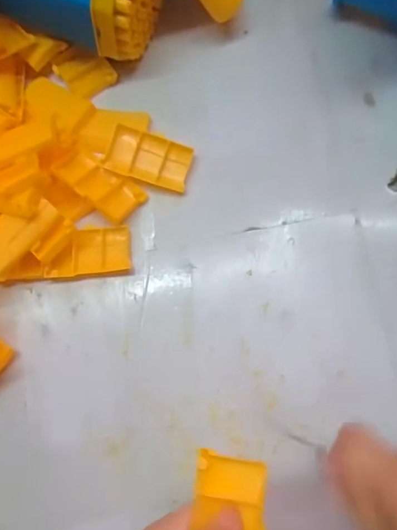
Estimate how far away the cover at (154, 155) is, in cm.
32.2
